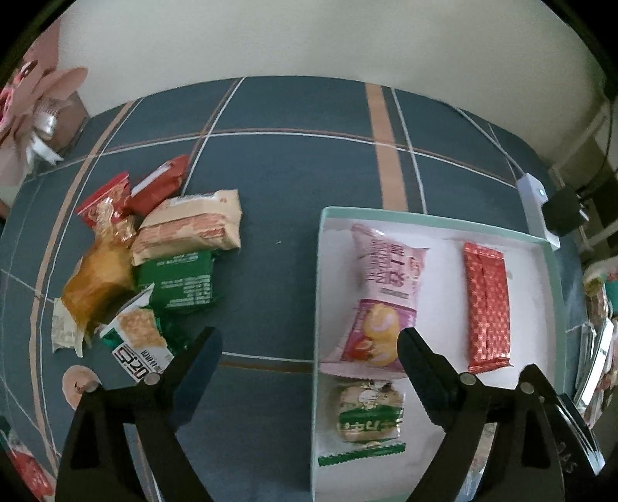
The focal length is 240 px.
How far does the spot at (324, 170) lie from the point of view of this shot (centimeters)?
It's roughly 21.5 centimeters from the lens.
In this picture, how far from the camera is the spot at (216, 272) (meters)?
Depth: 0.179 meters.
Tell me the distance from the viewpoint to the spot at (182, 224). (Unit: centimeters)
Its depth is about 15.1 centimeters.
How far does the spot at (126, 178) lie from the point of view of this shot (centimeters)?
About 17.0 centimeters.
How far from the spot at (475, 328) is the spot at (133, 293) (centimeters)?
Around 28.2 centimeters, point to point.
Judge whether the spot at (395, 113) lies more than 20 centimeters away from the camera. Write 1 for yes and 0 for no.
1
